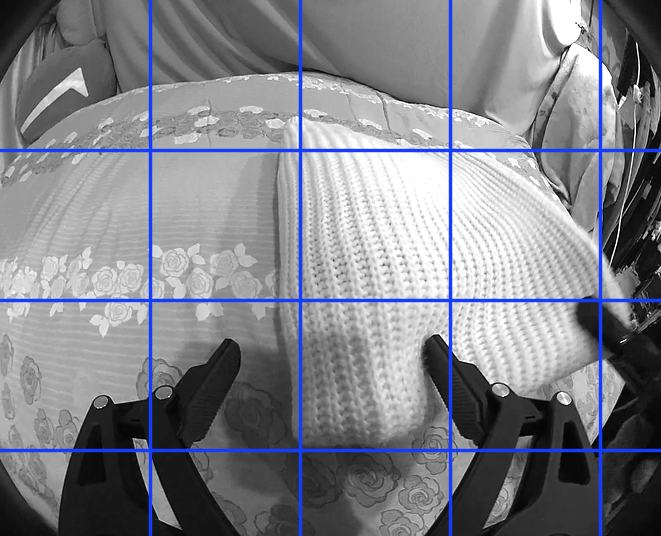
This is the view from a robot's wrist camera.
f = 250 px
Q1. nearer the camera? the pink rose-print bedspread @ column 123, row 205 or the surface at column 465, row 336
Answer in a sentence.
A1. The surface at column 465, row 336 is closer to the camera.

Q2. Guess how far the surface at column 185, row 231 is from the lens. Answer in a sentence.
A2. The camera is 17.7 centimeters from the surface at column 185, row 231.

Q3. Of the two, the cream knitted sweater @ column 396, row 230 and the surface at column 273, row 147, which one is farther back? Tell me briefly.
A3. Probably the surface at column 273, row 147.

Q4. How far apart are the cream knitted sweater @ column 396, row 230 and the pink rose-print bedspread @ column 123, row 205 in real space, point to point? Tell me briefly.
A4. Around 23.8 centimeters.

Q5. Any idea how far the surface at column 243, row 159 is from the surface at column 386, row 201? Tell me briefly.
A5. Roughly 18.3 centimeters.

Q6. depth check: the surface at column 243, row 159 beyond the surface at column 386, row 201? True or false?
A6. true

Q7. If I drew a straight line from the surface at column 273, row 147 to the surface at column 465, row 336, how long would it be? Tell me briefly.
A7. Somewhere around 27.1 centimeters.

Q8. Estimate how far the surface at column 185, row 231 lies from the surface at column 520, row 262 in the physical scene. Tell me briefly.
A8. About 23.8 centimeters.

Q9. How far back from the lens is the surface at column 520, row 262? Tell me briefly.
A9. About 12.4 centimeters.

